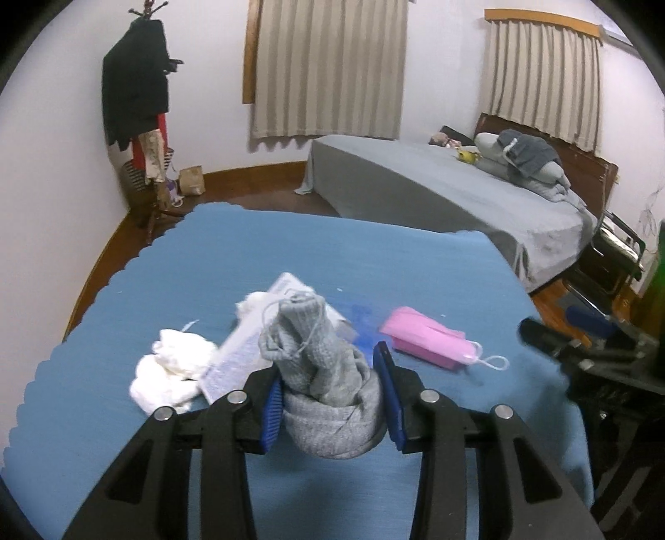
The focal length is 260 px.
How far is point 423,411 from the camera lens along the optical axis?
0.071 metres

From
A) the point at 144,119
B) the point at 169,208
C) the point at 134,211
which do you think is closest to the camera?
the point at 144,119

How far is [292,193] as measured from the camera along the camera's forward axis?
1.978m

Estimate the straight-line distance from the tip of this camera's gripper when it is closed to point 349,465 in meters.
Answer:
0.088

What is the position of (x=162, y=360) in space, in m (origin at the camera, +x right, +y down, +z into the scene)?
(-0.124, 0.057, 0.150)

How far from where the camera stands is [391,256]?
34.1 cm

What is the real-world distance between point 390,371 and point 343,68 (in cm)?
264.3

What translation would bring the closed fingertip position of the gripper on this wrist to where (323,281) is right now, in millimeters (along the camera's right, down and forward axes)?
(-10, -37, 159)

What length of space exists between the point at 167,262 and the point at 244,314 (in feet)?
0.669

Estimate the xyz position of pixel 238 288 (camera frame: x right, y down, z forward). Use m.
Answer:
(-0.105, 0.007, 0.272)

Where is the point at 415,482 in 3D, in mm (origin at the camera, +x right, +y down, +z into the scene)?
(56, 135, 126)

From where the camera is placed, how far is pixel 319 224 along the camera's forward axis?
40.1 centimetres

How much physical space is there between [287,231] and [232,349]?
10.07 inches

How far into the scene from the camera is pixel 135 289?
258mm

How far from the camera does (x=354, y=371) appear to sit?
0.301 feet

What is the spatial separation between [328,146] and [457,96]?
2315 millimetres

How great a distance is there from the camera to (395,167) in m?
1.107

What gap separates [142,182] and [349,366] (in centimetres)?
180.2

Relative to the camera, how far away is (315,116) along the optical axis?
1993 mm

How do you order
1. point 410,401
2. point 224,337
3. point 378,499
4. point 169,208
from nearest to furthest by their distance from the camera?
point 410,401 < point 378,499 < point 224,337 < point 169,208

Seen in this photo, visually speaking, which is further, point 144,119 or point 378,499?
point 144,119

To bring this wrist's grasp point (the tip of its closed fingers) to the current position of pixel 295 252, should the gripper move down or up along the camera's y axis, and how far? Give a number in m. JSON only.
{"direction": "up", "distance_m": 0.075}

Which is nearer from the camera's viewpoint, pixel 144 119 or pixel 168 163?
pixel 144 119

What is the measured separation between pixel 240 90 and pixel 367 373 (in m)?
2.418

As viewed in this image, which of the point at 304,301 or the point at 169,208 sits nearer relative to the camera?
the point at 304,301

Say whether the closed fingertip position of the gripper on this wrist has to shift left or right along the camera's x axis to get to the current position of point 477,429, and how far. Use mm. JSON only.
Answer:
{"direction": "right", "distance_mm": 46}

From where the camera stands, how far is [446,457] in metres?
0.048
